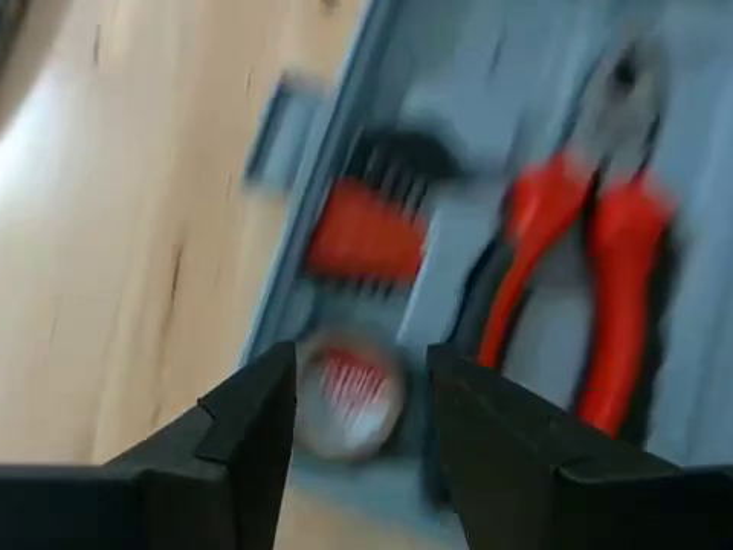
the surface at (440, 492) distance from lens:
14.4 centimetres.
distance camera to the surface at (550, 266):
15.3 centimetres.
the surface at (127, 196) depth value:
19.4 centimetres.
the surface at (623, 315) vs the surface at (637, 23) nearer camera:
The surface at (623, 315).
